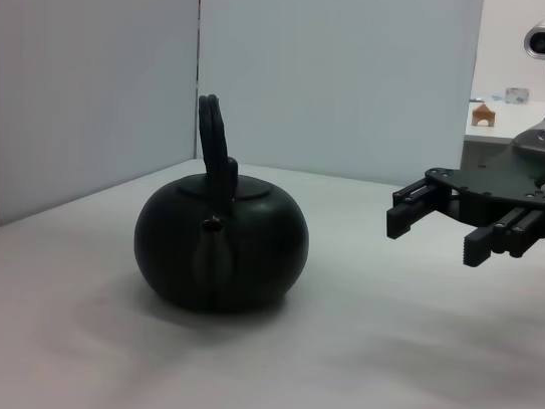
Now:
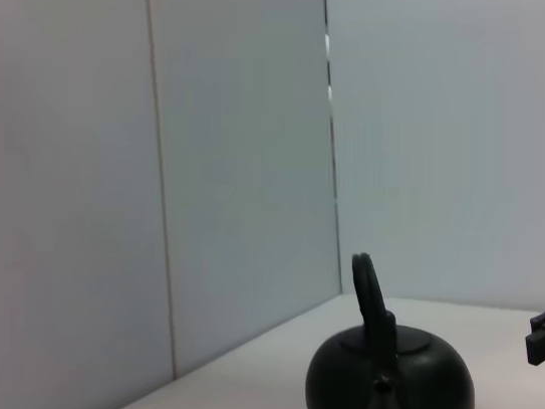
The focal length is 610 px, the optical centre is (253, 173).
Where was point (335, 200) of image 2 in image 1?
[195, 60]
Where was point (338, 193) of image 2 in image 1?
[198, 52]
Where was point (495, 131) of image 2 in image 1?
out of view
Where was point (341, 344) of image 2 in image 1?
[178, 189]
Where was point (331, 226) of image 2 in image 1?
[188, 87]
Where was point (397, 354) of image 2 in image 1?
[234, 198]
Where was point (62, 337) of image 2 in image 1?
out of view
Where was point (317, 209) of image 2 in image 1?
[174, 66]
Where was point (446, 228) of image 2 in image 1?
[303, 97]
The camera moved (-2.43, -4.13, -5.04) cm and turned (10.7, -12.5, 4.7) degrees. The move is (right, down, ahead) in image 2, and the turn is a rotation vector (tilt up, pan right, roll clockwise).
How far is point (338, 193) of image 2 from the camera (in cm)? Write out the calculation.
Match in image 1: (198, 52)
Lens distortion: small
With the camera's turn undone = (198, 52) rotated by (-10.7, 12.5, -4.7) degrees = (327, 167)
Disparity in y = 167 − 193 = -26 px
Pixels from centre = 167 − 173 = -6 px
Depth = (focal length × move down − pixels from centre × move ahead) ÷ disparity = (610 × (-4.13) − (-6) × (-5.04)) ÷ (-26) = (-2519.3 − 30.24) ÷ (-26) = -2549.54 ÷ (-26) = 98.1 cm
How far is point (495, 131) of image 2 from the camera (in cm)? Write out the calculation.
Match in image 1: out of view, so can't triangulate
Depth ≈ 85.4 cm
